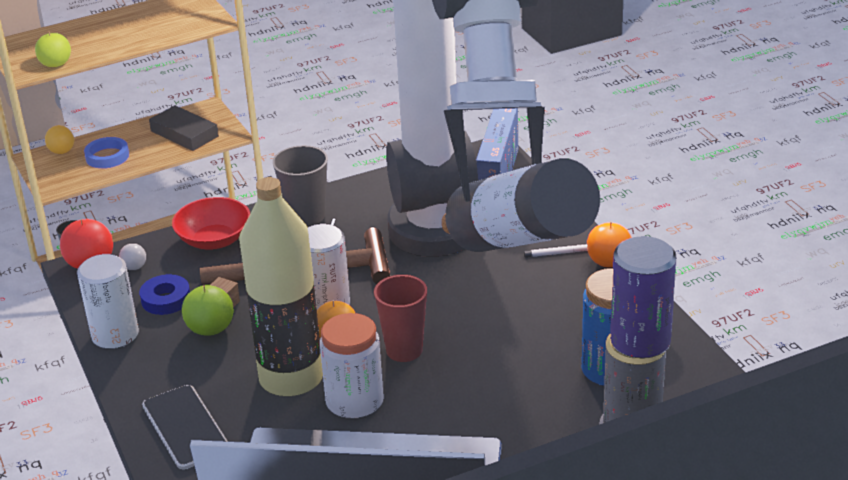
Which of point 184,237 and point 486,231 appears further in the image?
point 184,237

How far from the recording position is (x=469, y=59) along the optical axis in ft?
5.856

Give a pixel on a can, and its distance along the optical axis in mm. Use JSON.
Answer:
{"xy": [329, 264], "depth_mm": 2068}

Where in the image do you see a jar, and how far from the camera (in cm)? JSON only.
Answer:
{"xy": [351, 365], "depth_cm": 189.0}

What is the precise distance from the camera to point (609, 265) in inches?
85.57

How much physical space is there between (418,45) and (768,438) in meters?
0.834

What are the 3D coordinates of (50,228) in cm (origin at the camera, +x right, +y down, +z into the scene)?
(-94.3, -2.9, 375.3)

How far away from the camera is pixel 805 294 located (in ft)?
11.176

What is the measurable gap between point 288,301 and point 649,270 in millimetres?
546

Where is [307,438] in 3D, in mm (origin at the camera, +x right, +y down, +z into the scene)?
(-149, 254, 1904)

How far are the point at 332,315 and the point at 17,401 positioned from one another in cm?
141.5

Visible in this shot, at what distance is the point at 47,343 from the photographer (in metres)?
3.375

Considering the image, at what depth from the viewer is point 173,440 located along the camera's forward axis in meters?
1.917

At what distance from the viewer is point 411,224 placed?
224.6cm

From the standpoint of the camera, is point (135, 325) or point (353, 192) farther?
point (353, 192)

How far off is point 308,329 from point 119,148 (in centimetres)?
165.2

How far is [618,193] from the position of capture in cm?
377.6

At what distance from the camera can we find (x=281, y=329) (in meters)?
1.925
